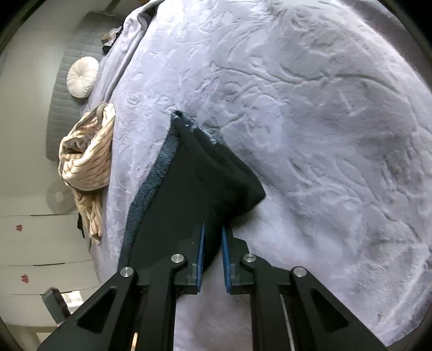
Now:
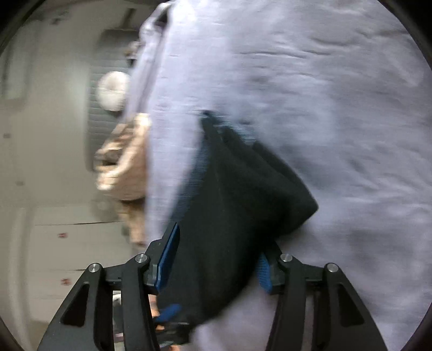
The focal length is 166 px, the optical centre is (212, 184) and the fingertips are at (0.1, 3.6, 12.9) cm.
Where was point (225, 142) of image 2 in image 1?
[196, 142]
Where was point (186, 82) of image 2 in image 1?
[162, 81]
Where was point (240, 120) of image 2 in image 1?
[208, 124]
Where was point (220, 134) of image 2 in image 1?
[192, 134]
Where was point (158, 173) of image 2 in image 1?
[123, 164]
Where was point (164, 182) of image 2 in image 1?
[129, 174]
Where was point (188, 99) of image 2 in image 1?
[161, 98]
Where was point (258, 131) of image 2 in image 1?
[220, 135]
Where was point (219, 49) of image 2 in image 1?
[201, 57]
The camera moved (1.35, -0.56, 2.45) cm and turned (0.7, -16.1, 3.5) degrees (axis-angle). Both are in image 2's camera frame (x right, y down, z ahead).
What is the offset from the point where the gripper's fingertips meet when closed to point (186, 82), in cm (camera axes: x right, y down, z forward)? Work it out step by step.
Match in image 1: (162, 81)
Lens distortion: too large to triangulate
Depth by eye ≈ 21.4 cm
Right of the camera ≈ -3.9 cm
Down from the camera ≈ -15.4 cm
Offset = (right, down, depth) - fingertips = (-3.9, -15.4, 21.4) - (0.1, 3.6, 12.9) = (-4.0, -19.0, 8.5) cm
Would the fingertips close on that exact spot? no
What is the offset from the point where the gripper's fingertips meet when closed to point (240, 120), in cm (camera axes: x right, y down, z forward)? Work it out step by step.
Match in image 1: (208, 124)
Lens distortion: too large to triangulate
Depth by eye ≈ 12.8 cm
Right of the camera ≈ 2.4 cm
Down from the camera ≈ -5.3 cm
Offset = (right, down, depth) - fingertips = (2.4, -5.3, 12.8) - (0.1, 3.6, 12.9) = (2.3, -8.9, -0.1) cm
Would the fingertips close on that exact spot? no
